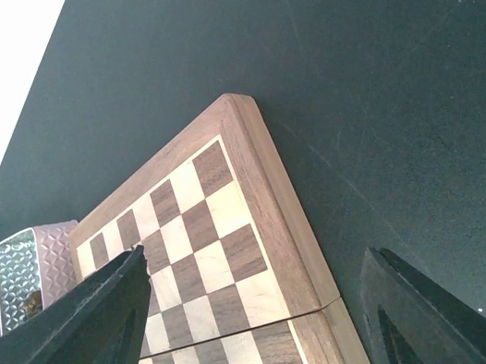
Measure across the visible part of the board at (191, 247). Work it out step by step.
Actual span ≈ 14.3 cm
Edges: (152, 158), (230, 335)
Apparent span = √((230 - 152)² + (335 - 158)²) = 193 px
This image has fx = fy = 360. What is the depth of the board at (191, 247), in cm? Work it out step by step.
Distance = focal length × actual span / apparent span = 360 × 14.3 / 193 = 26.7 cm
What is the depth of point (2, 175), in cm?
65.1
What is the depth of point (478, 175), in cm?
16.6
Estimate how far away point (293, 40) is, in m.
0.235
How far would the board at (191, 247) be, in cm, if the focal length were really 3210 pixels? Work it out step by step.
Distance = focal length × actual span / apparent span = 3210 × 14.3 / 193 = 237.8 cm
